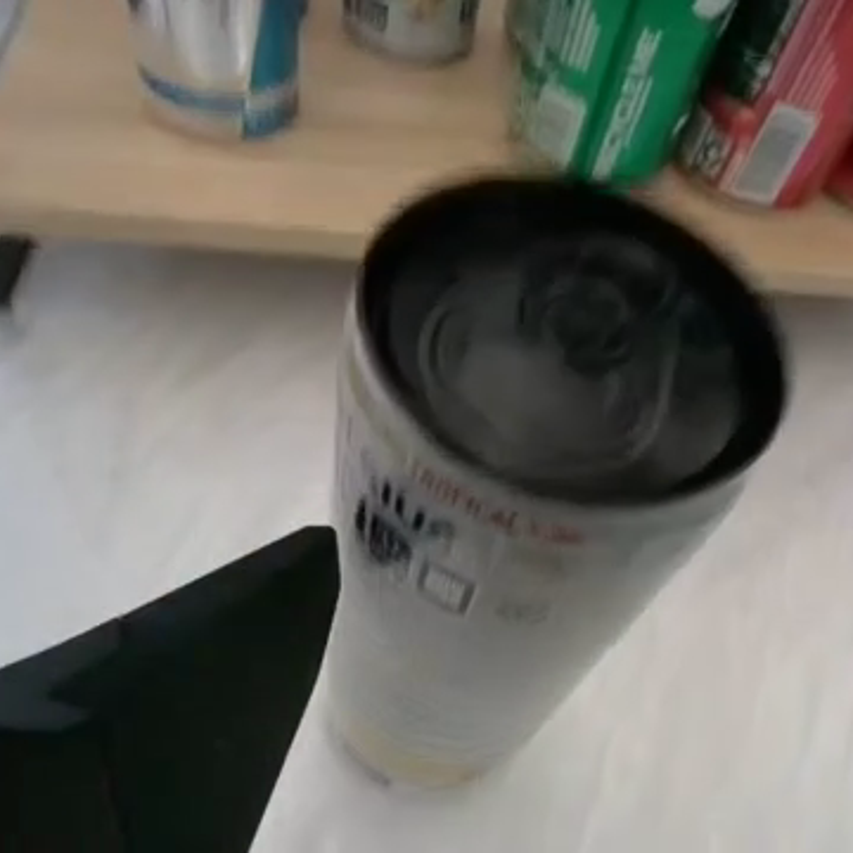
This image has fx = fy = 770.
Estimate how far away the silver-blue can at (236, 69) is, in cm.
23.7
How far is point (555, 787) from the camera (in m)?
0.21
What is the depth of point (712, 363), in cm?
9.5
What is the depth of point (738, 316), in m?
0.10
